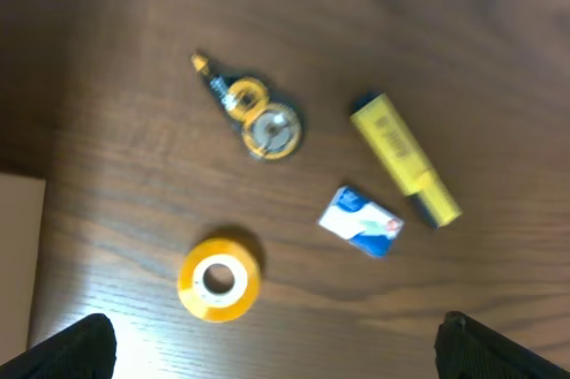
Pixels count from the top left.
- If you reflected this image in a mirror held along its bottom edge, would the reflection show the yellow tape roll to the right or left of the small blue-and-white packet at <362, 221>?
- left
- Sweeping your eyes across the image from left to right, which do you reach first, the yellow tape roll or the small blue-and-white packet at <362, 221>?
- the yellow tape roll
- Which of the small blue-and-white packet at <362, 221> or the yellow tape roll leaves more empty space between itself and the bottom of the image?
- the small blue-and-white packet
